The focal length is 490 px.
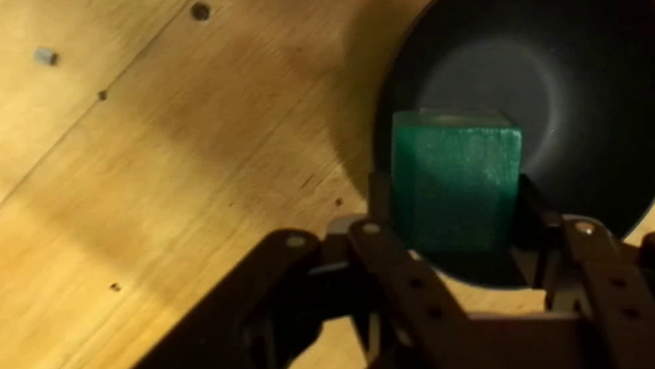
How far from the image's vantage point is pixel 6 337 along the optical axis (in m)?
0.29

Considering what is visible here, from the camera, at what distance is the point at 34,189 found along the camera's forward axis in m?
0.28

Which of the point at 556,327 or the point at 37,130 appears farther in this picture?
the point at 37,130

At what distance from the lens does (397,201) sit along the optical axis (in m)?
0.15

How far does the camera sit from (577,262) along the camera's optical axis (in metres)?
0.10

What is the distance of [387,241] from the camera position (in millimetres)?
118

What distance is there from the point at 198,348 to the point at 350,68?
215mm

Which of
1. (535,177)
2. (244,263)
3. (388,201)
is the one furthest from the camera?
(535,177)

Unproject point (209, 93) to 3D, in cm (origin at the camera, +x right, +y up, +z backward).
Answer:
(-6.4, 5.0, -27.3)

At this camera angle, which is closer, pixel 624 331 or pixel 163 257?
pixel 624 331

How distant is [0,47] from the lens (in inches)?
10.21

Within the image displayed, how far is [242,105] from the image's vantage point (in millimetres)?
276

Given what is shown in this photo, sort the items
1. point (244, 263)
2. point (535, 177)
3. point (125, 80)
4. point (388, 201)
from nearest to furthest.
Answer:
point (244, 263), point (388, 201), point (125, 80), point (535, 177)

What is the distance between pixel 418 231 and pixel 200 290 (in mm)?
186

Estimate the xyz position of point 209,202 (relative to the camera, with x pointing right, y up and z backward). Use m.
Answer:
(-0.067, -0.010, -0.286)

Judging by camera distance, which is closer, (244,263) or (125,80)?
(244,263)

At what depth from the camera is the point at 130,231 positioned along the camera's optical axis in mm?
286

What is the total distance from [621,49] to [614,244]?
0.17m

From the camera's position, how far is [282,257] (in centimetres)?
11.2

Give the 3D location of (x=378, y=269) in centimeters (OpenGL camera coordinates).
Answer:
(1.0, -1.8, -10.0)

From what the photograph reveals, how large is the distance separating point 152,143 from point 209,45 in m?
0.06

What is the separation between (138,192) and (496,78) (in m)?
0.21

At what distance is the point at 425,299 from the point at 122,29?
0.24m
